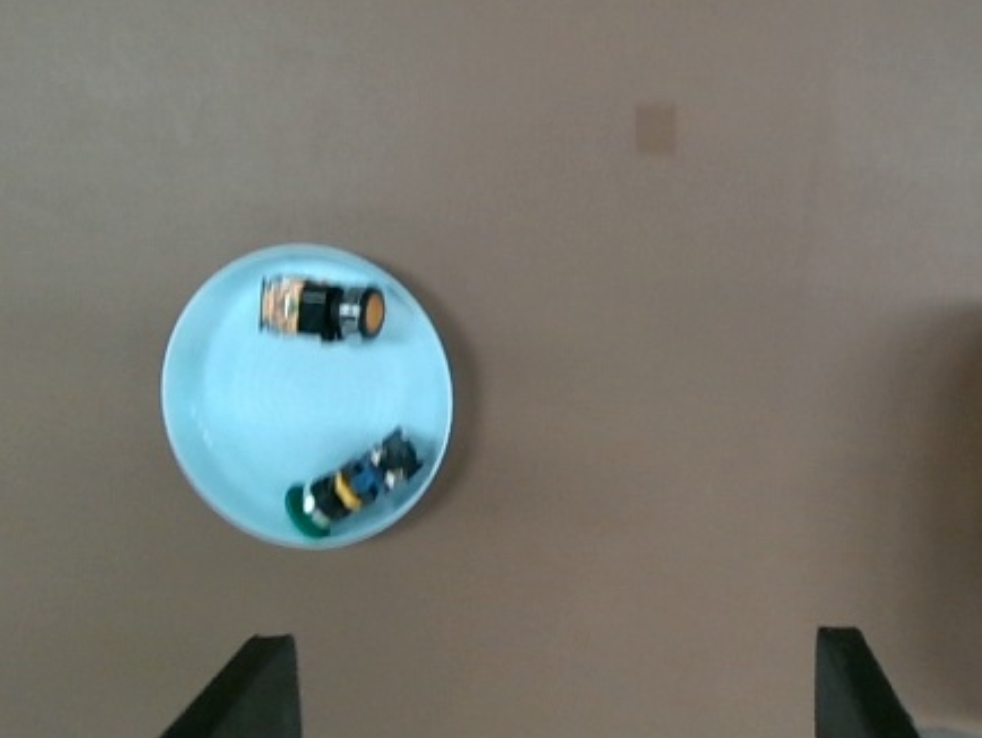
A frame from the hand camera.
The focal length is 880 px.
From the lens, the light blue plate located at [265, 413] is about 21.9 in away.
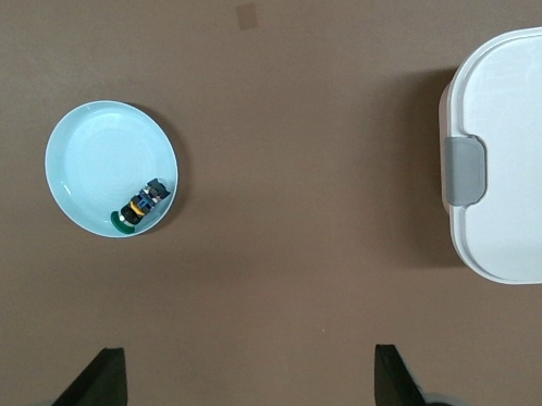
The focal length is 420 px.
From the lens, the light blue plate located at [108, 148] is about 22.5 in away.
